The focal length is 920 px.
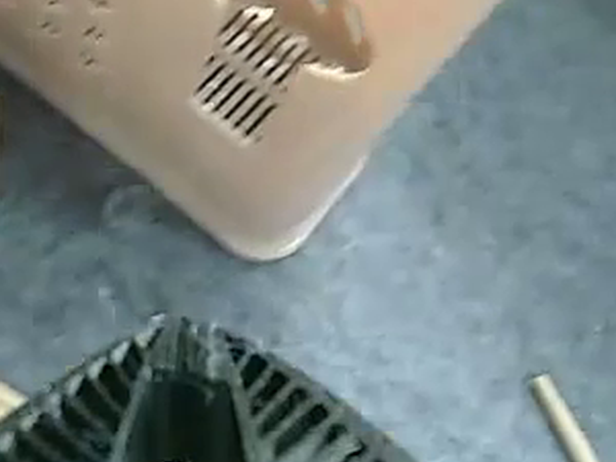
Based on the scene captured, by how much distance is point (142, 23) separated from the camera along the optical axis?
0.775ft

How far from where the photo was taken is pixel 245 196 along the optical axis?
274 millimetres

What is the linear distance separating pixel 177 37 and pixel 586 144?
199 mm

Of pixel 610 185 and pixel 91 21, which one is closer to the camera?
pixel 91 21

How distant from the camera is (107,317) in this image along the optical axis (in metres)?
0.278

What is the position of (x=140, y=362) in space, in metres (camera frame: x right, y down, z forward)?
(-0.022, 0.017, 0.119)

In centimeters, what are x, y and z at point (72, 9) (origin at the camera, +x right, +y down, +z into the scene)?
(-6.5, -6.1, 25.0)

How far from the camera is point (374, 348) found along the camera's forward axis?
12.00 inches

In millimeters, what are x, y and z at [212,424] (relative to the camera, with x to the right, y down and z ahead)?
(-12, 24, 119)

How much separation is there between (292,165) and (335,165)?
0.46 inches

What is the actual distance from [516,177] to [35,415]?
273 millimetres

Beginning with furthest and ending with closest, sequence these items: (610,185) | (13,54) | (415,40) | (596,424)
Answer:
1. (610,185)
2. (596,424)
3. (13,54)
4. (415,40)

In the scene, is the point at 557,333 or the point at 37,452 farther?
the point at 557,333

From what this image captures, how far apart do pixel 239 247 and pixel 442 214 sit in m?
0.080

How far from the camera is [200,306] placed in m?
0.290

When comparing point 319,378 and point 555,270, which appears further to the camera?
point 555,270

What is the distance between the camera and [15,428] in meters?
0.102

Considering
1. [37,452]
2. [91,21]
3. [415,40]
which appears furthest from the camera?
[91,21]

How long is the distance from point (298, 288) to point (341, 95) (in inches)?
4.09

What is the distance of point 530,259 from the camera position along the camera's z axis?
0.339 m

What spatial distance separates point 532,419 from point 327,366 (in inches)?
2.85

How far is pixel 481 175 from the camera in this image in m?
0.347

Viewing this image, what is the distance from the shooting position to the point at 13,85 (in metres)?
0.296
